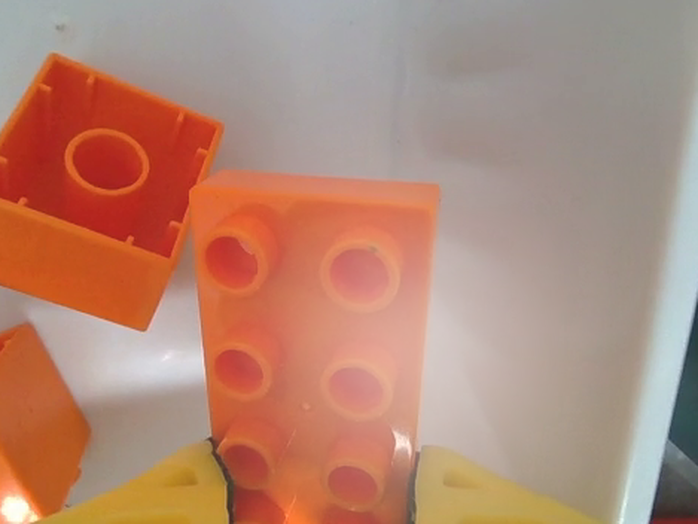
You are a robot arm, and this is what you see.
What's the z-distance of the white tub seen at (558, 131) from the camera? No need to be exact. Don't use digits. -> nine centimetres
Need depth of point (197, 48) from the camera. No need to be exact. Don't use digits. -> eleven centimetres
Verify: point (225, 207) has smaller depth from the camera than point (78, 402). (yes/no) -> yes
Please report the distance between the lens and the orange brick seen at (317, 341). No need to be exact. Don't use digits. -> seven centimetres
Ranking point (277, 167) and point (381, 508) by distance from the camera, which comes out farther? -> point (277, 167)
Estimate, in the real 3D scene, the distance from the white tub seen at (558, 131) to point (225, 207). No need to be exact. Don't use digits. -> five centimetres
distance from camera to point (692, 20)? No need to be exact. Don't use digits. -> seven centimetres
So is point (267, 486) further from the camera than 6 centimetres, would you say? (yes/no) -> yes
